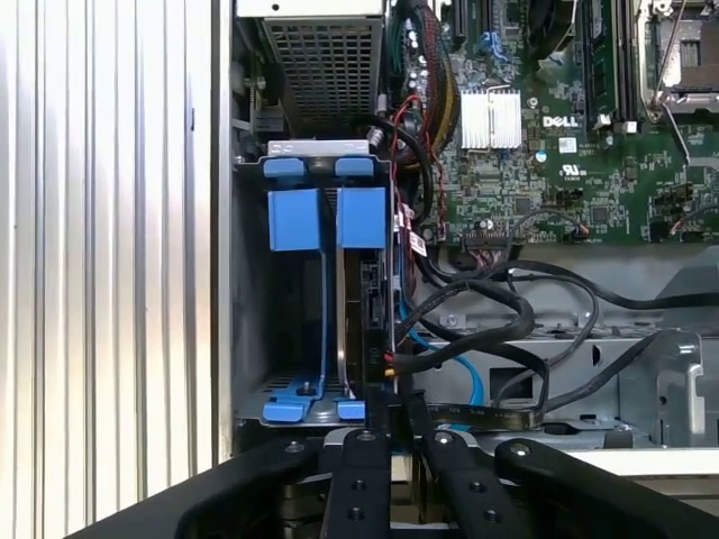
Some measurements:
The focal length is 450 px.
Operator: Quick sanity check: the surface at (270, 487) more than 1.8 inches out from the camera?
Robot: Yes.
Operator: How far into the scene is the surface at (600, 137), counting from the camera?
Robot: About 34 centimeters.
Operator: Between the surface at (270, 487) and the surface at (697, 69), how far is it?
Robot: About 42 centimeters.
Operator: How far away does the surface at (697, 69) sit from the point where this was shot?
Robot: About 34 centimeters.
